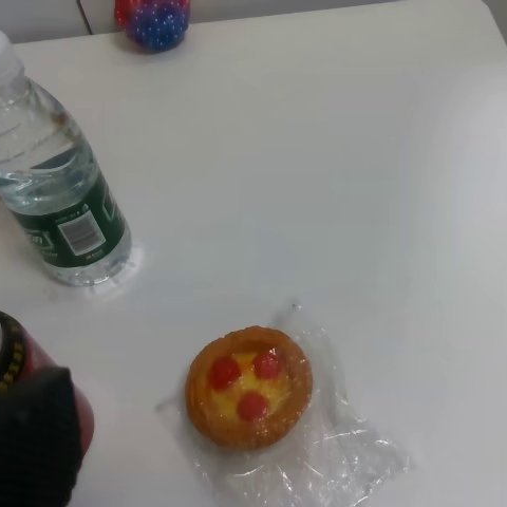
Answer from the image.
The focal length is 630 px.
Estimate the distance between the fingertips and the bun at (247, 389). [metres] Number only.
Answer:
0.261
